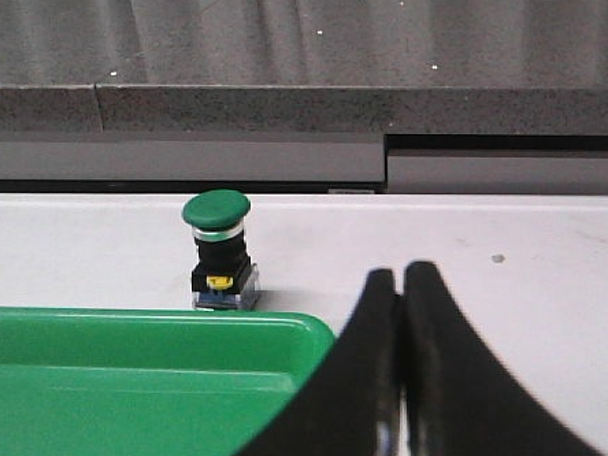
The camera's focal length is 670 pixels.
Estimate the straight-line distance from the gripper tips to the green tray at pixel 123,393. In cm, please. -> 30.5 centimeters.
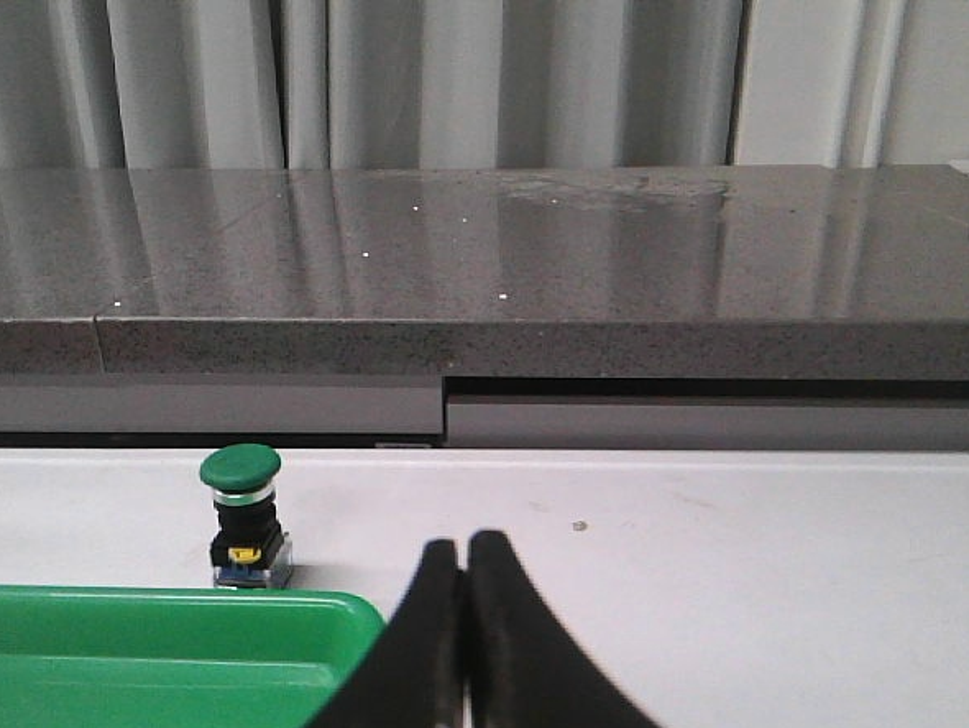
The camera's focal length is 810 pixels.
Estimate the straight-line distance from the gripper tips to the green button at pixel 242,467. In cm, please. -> 29.3 centimeters.
